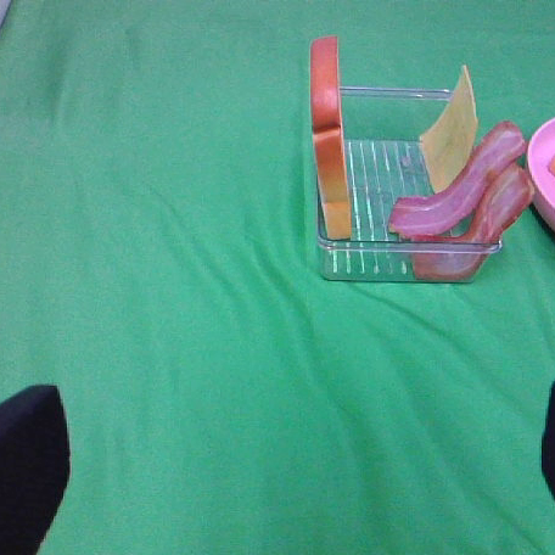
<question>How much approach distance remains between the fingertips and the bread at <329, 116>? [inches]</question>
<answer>12.5 inches.</answer>
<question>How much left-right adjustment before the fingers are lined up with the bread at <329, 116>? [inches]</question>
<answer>Best guess: 0.8 inches right.</answer>
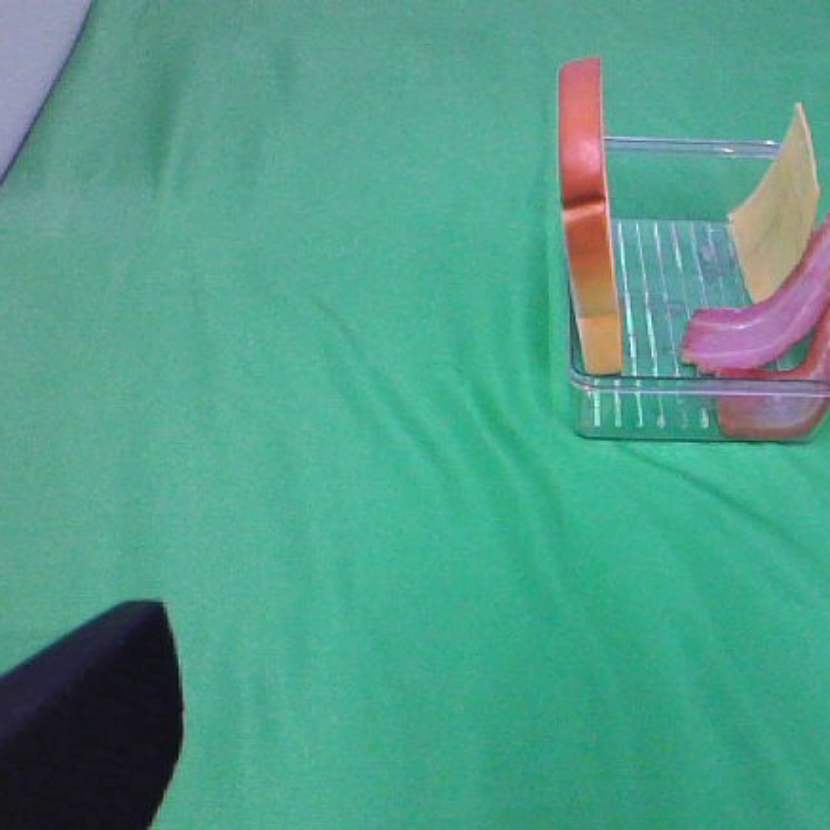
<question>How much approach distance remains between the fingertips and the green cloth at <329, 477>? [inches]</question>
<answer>11.8 inches.</answer>
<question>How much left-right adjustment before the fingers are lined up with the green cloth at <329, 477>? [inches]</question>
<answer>Best guess: 3.9 inches left.</answer>
